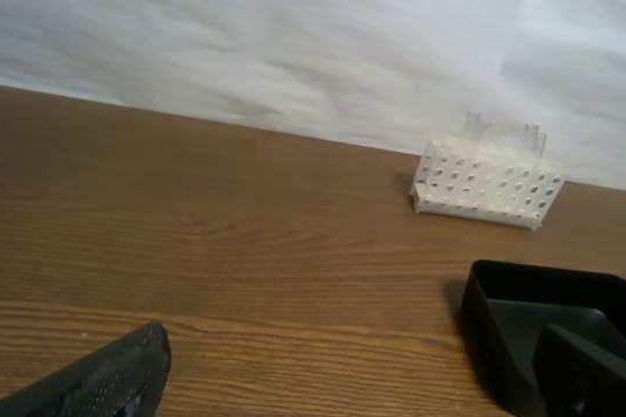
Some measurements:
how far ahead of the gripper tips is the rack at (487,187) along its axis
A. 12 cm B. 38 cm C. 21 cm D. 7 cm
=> B. 38 cm
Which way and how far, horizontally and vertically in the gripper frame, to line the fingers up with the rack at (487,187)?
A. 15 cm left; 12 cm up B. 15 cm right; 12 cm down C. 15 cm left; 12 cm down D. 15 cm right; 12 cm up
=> B. 15 cm right; 12 cm down
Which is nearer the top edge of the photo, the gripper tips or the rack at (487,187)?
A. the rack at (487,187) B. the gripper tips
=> A. the rack at (487,187)
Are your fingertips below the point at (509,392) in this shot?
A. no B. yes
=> A. no
